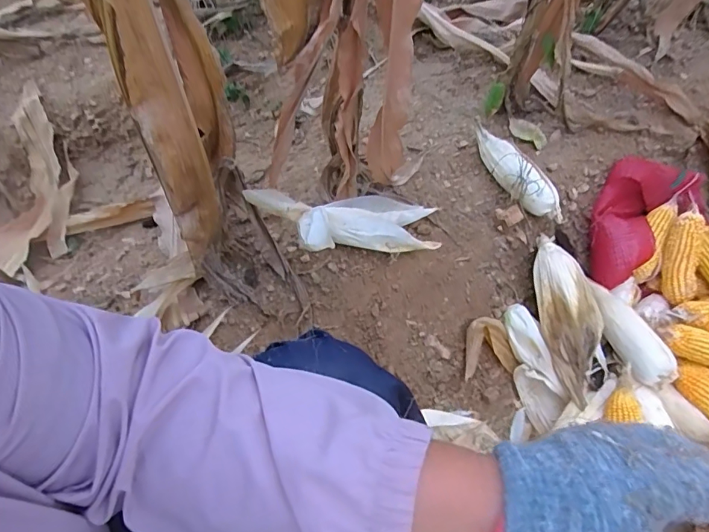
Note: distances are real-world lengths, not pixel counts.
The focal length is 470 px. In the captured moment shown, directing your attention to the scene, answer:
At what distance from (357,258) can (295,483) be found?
22.76 inches

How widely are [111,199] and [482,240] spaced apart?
2.578ft

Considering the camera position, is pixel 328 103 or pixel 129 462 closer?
pixel 129 462

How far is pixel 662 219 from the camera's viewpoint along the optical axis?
874mm

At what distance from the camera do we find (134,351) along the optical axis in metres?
0.26

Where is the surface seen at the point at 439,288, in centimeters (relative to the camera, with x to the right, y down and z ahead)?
(14.5, 3.8, 79.2)

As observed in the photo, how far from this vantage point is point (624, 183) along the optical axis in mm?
867

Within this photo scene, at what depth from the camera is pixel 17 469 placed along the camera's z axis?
0.676 ft

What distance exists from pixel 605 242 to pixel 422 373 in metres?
0.39

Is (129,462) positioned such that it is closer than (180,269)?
Yes

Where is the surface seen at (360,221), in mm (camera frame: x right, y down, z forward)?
(10, -76, 786)

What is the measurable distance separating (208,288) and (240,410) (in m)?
0.55

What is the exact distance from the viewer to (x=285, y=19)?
449mm

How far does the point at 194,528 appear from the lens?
0.25 m

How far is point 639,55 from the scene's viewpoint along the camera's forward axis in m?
1.09

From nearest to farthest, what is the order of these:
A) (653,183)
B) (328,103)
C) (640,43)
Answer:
1. (328,103)
2. (653,183)
3. (640,43)

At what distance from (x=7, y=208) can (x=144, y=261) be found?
1.424 feet

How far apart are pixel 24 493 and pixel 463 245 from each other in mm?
727

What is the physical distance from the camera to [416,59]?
125.0cm

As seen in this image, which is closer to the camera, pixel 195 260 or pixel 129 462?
pixel 129 462

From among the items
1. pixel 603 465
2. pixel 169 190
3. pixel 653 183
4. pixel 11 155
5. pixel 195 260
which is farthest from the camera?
pixel 11 155

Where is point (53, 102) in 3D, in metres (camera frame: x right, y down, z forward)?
(-0.676, -0.366, 1.048)

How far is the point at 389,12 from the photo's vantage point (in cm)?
58.3
